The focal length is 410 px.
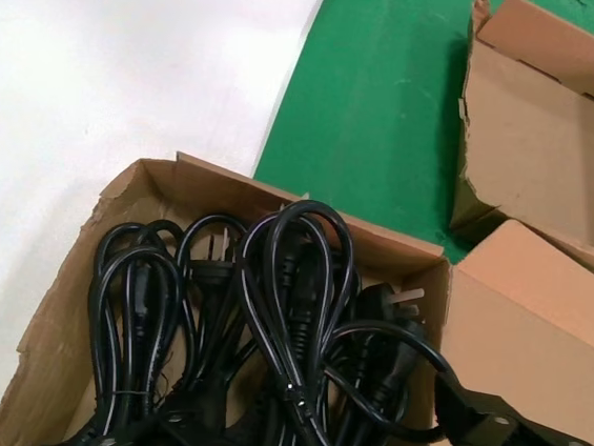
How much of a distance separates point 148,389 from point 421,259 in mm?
178

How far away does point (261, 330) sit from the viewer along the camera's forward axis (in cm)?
17.0

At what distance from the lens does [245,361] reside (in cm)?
24.1

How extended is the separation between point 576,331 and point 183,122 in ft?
1.113

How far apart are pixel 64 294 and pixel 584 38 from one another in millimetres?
510

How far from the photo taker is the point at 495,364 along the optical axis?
0.260 meters

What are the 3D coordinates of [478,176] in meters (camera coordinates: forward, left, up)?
(0.369, -0.164, 0.042)

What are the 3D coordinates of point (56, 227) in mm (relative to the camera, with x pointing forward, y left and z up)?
(260, 152, -3)

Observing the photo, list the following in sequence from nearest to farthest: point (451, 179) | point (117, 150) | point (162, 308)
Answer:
point (162, 308)
point (117, 150)
point (451, 179)

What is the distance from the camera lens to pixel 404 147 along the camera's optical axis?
35.9cm

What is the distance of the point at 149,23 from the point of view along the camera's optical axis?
0.337 m

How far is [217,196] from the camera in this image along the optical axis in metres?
0.258

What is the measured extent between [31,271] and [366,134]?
0.265m

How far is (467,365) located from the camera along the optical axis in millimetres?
248

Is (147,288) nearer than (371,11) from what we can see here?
Yes

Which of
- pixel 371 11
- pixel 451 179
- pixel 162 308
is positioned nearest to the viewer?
pixel 162 308

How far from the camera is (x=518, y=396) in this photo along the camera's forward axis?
26.3cm

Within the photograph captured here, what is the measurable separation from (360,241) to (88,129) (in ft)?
0.667

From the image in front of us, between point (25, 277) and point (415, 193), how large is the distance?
0.936 feet

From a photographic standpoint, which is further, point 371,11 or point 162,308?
point 371,11

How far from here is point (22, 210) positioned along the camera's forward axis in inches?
10.15

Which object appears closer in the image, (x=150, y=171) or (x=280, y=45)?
(x=150, y=171)

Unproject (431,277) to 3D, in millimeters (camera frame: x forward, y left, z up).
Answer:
(270, -89, -36)
